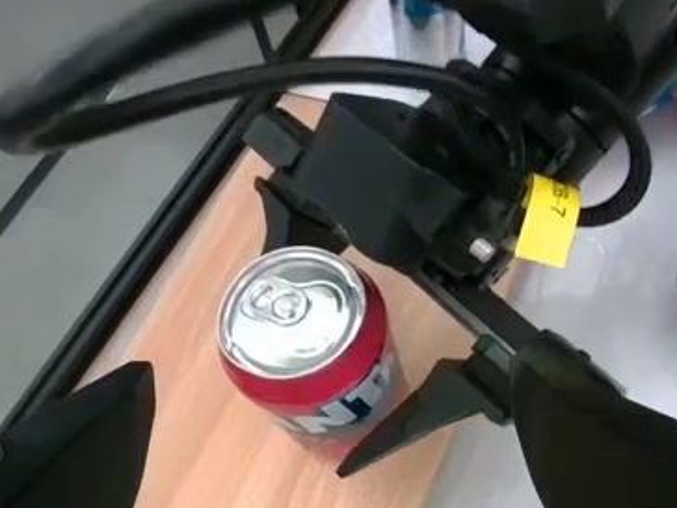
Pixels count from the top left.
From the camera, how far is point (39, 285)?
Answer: 153.2 centimeters
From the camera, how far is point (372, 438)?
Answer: 23.9 centimeters
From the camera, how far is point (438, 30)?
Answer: 44.2 centimeters
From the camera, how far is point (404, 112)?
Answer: 19.7 centimeters
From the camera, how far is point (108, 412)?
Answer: 8.0 centimeters
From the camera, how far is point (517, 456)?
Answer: 33.7 centimeters
